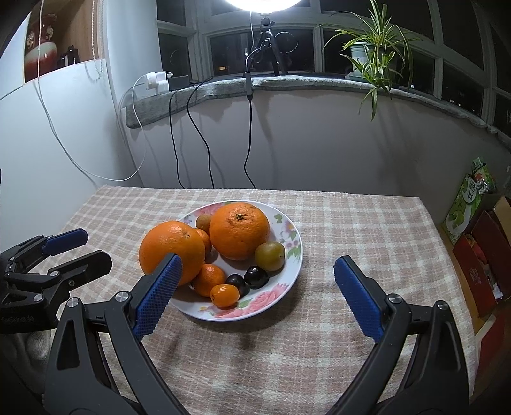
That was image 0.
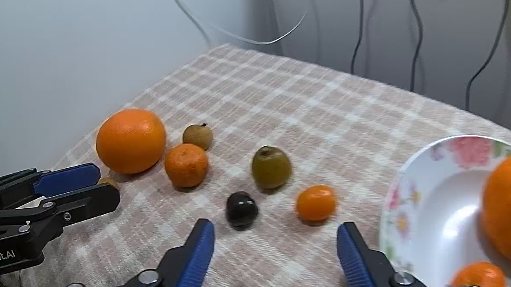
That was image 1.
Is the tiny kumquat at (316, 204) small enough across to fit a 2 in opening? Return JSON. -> {"estimate": true}
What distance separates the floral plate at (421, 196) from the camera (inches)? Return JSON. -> {"estimate_in": 6.1}
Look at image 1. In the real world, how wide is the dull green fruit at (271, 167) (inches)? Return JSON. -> {"estimate_in": 1.2}
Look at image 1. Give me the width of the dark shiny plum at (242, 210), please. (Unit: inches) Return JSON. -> {"estimate_in": 1.0}
